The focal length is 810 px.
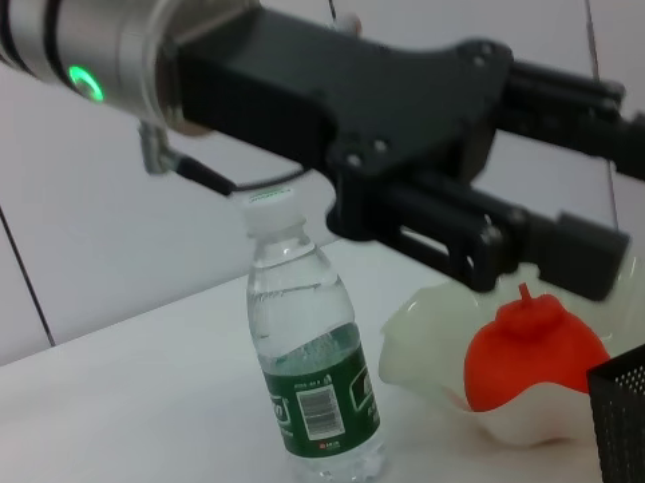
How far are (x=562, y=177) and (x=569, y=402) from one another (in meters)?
0.297

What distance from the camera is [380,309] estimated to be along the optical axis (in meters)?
0.735

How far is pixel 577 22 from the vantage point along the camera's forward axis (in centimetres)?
59.6

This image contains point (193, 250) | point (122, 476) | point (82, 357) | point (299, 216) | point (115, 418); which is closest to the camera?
point (299, 216)

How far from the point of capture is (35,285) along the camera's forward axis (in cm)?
85.9

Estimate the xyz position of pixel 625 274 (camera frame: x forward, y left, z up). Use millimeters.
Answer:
(563, -214, -24)

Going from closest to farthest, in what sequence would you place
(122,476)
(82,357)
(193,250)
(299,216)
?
(299,216) → (122,476) → (82,357) → (193,250)

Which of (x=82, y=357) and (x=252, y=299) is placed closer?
(x=252, y=299)

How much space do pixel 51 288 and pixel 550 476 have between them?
596 mm

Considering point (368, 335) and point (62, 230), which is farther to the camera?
point (62, 230)

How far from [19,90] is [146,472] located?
439 mm

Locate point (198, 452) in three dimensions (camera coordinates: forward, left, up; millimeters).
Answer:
(565, 86, -147)

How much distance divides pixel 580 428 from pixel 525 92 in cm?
22.7

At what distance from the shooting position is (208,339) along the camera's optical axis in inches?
30.41

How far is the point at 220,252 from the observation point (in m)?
0.930

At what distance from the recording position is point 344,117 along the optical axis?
0.254m

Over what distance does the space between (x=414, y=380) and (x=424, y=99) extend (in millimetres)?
250

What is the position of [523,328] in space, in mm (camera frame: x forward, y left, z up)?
(470, -118, -51)

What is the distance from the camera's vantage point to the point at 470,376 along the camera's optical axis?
48.6cm

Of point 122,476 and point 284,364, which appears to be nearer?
point 284,364

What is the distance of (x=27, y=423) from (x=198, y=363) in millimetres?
146

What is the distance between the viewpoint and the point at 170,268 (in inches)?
35.91

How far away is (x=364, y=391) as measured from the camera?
0.463 meters
